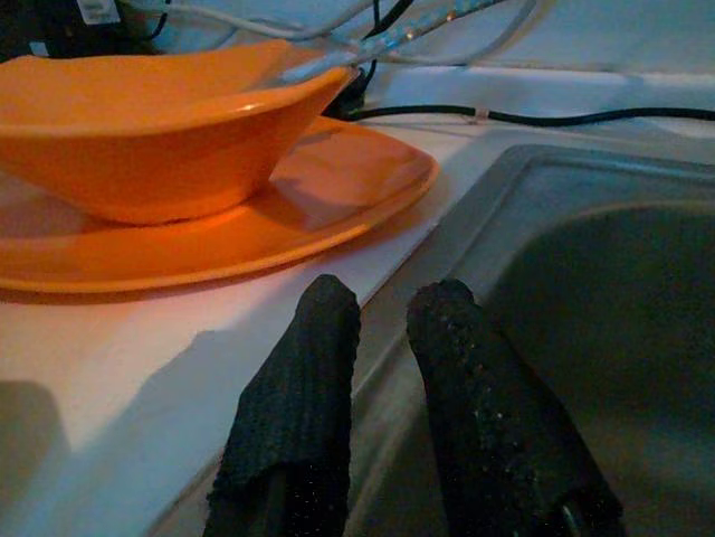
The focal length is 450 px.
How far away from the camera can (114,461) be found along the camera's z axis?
0.337ft

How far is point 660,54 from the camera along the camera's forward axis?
279mm

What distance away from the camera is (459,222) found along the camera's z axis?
19.6 cm

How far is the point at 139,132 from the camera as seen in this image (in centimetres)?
13.2

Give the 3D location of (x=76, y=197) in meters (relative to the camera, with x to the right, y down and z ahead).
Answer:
(-0.107, -0.026, 0.172)

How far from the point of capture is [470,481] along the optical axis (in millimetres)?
62

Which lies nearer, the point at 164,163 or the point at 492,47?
the point at 164,163

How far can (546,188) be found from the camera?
0.226 metres

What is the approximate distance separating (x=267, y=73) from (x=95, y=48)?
0.918 ft

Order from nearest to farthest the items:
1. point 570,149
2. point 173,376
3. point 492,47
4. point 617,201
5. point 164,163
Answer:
point 173,376
point 164,163
point 617,201
point 570,149
point 492,47

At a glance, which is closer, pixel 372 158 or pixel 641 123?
pixel 372 158

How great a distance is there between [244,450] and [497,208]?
0.176 m

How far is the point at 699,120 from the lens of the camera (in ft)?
0.906

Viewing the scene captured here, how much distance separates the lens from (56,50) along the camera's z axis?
1.346ft

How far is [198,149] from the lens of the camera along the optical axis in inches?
5.97

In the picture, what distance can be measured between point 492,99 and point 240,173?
228 millimetres

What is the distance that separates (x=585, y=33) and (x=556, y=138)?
71 mm

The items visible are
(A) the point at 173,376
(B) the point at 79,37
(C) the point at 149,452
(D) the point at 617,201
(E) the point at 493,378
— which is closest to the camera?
(E) the point at 493,378

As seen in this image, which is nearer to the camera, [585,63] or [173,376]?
[173,376]

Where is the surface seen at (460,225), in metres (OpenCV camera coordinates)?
(0.047, -0.017, 0.194)

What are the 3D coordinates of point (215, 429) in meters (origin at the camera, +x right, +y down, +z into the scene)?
(-0.034, 0.040, 0.109)

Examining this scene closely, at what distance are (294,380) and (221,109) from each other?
0.103 metres

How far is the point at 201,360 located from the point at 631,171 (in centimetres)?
23.6
